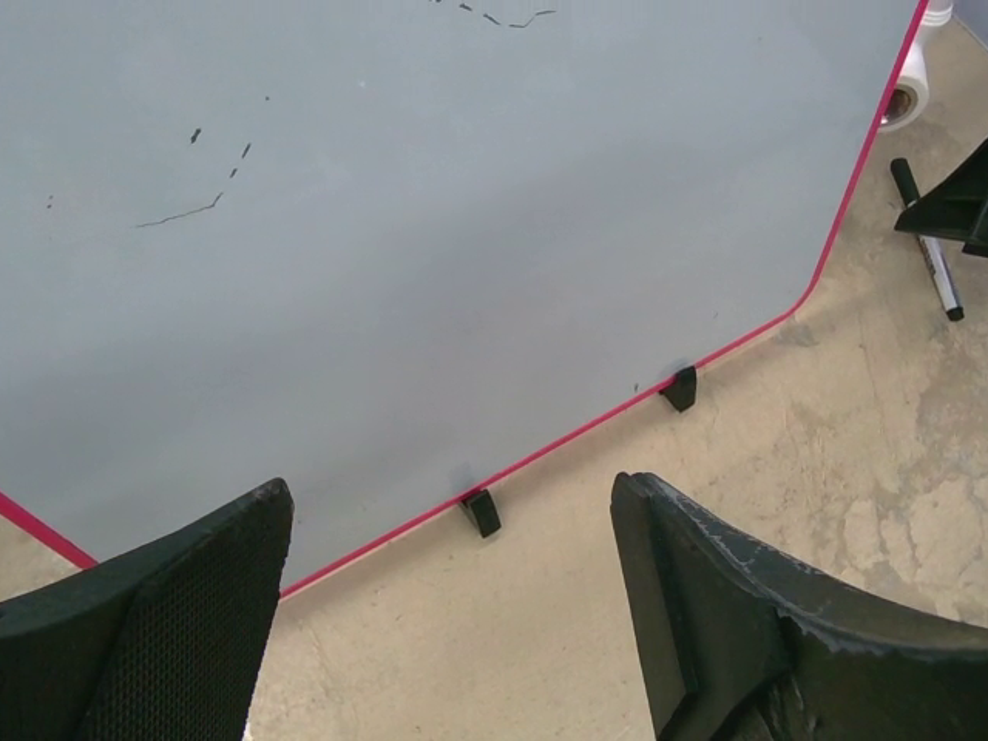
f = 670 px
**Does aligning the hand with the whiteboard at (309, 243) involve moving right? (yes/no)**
no

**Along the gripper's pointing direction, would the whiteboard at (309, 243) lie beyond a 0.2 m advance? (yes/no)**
no

